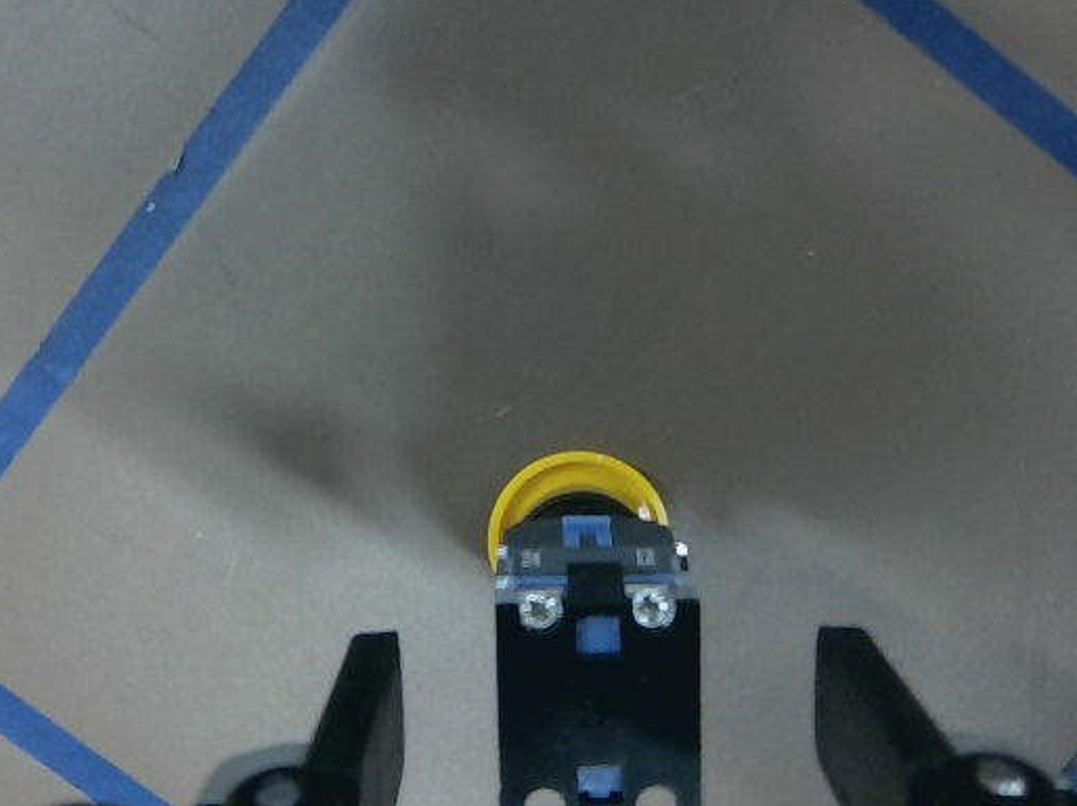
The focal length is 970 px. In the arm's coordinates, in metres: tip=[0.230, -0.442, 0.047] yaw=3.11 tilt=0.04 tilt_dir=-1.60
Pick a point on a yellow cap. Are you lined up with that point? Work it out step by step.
Yellow cap: at (562, 474)
Going straight down, the gripper lands at: (605, 674)
Gap right in the picture ≈ -0.006 m
Gap up in the picture ≈ 0.023 m
Picture right, in the arm's axes = (cos(yaw), sin(yaw)) = (cos(3.11), sin(3.11)) = (-1.000, 0.032)
Picture up, in the arm's axes = (-sin(yaw), cos(yaw)) = (-0.032, -1.000)
Move = gap right × picture right + gap up × picture up = -0.006 × (-1.000, 0.032) + 0.023 × (-0.032, -1.000) = (0.005, -0.023) m
New position = tip + move = (0.230, -0.442) + (0.005, -0.023) = (0.235, -0.465) m
Distance to move = √(0.005² + (-0.023)²) = 0.024 m
Lined up (within 0.02 m)? 0.024 ≥ 0.02, so no
